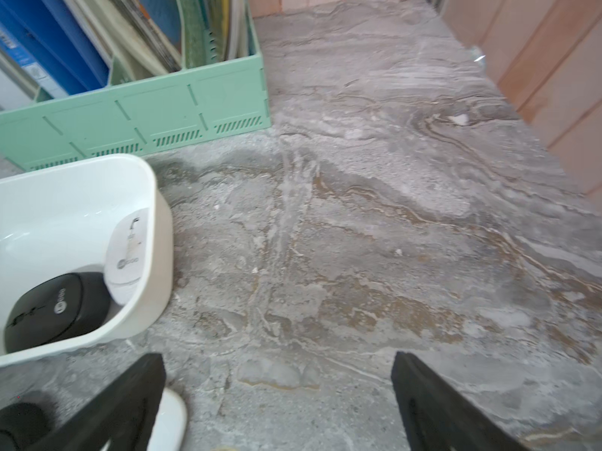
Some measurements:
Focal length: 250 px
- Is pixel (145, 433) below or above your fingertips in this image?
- below
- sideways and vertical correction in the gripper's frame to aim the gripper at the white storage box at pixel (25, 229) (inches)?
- 12 in left / 2 in down
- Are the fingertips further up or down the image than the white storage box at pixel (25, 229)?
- down
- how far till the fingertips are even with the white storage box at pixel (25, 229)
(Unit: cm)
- roughly 20 cm
